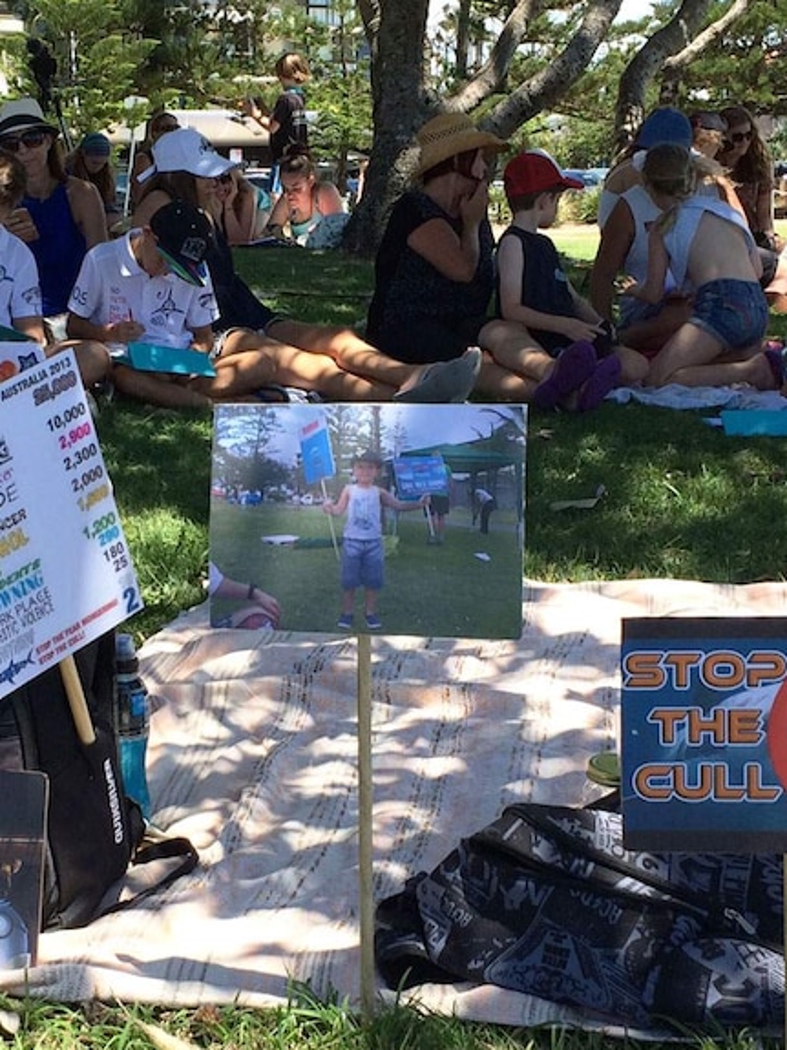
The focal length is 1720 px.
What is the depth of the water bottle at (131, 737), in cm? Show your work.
Edge pixels: (131, 636), (134, 805)
Actual span ≈ 34.0 cm
Apparent span = √((134 − 131)² + (805 − 636)²) = 169 px
Distance = focal length × actual span ÷ apparent span = 1720 × 34.0 ÷ 169 = 346.0 cm
